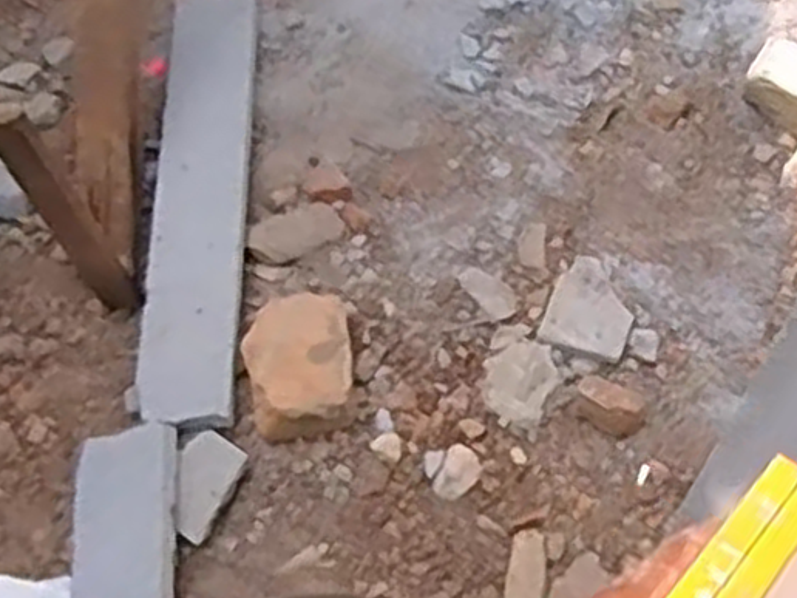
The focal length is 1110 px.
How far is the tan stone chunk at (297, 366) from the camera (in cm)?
88.8
